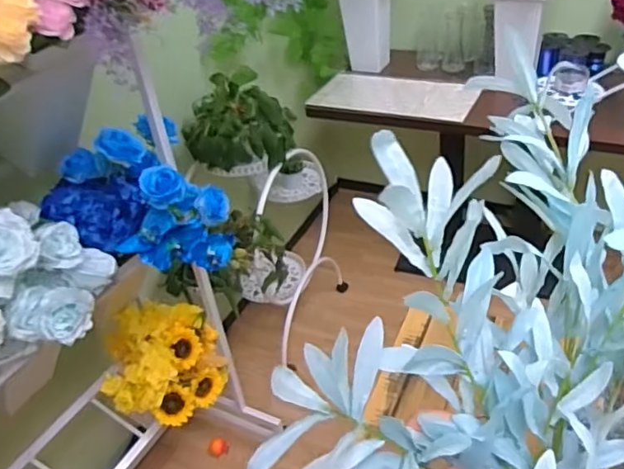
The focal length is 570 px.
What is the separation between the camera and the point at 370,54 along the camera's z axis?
76.74 inches

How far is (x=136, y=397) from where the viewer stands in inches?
51.01

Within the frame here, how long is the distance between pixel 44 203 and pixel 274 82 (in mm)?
1149

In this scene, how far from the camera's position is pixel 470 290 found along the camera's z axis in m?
0.392

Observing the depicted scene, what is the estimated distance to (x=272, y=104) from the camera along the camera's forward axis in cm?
158.4

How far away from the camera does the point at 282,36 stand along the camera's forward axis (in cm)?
197.2

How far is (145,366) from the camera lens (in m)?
1.308

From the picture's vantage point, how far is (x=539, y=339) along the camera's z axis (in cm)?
39.8

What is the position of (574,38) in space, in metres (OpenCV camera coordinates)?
(0.882, -0.660, 1.844)

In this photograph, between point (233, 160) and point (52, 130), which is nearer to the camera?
point (52, 130)

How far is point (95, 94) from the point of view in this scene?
1.136m

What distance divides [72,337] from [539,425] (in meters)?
0.783

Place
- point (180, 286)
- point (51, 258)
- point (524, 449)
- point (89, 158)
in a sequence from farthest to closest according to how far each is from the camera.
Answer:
point (180, 286)
point (89, 158)
point (51, 258)
point (524, 449)

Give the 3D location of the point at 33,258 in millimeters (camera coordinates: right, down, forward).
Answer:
(-423, 35, 933)

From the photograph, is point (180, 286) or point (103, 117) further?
point (180, 286)

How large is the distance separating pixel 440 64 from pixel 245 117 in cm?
80.8

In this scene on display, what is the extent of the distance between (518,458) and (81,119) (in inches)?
42.14

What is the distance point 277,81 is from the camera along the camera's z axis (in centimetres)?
206.5

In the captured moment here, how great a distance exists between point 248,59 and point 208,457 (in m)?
1.238

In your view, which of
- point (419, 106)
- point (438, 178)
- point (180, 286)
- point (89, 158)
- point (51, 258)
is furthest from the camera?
point (419, 106)

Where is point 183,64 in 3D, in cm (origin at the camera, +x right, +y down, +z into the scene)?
(-36.3, -48.6, 168.7)

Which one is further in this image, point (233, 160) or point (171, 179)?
point (233, 160)

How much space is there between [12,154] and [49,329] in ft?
1.293
